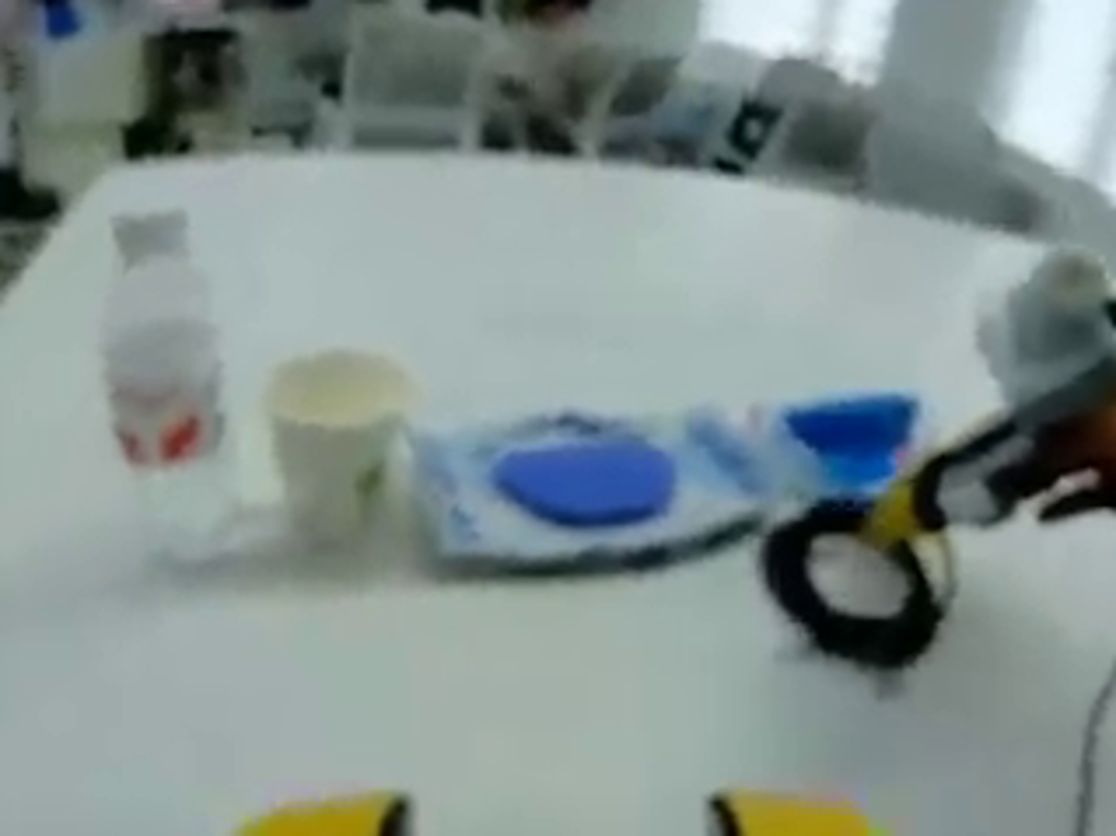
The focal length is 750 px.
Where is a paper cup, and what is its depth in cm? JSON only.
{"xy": [341, 400], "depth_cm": 34.3}
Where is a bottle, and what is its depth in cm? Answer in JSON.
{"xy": [162, 341], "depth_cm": 27.0}
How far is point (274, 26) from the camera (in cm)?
243.8
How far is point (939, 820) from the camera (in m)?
0.280
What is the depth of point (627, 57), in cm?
234.4
